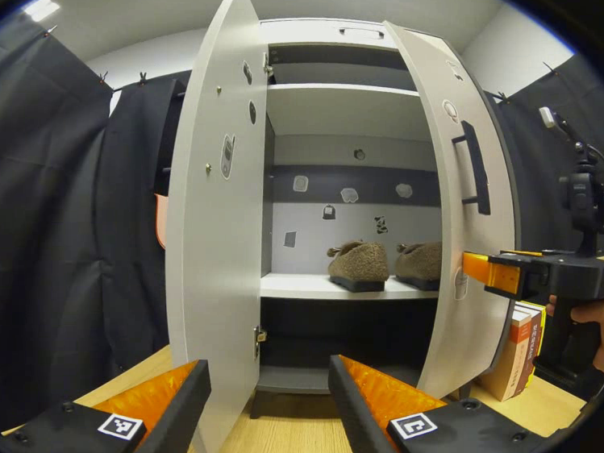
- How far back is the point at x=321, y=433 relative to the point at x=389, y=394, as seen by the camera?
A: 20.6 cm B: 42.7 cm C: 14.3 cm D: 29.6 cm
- D
